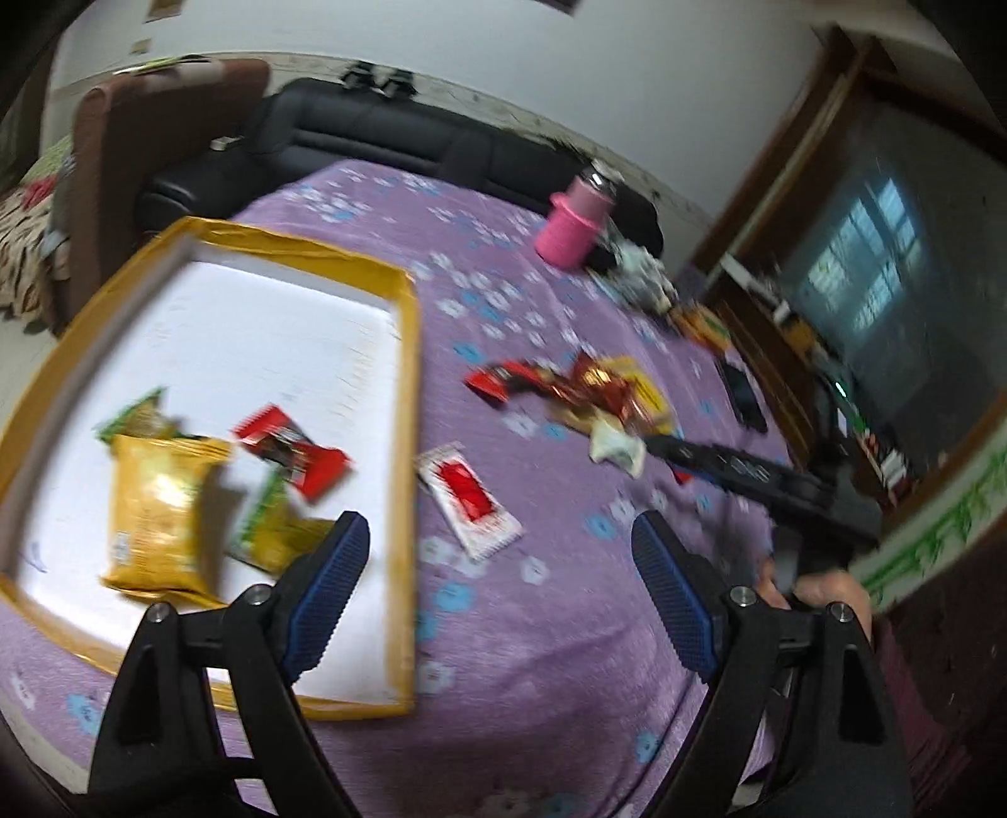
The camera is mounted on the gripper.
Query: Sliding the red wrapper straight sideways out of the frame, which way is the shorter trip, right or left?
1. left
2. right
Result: 1
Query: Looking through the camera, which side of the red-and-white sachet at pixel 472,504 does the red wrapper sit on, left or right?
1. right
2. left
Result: 2
